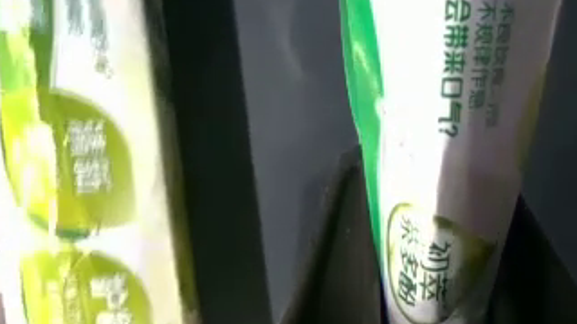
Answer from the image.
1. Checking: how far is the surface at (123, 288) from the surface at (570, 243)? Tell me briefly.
Best guess: 14.3 centimetres.
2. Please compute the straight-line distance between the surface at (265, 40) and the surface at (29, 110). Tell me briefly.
Best guess: 7.7 centimetres.
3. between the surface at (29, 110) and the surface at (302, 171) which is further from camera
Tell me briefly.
Looks like the surface at (302, 171).
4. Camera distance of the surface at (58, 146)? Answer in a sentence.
The depth is 12.9 centimetres.
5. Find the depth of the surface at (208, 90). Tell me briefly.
Estimated at 18.4 centimetres.
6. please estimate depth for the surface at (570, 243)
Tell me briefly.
Around 18.9 centimetres.
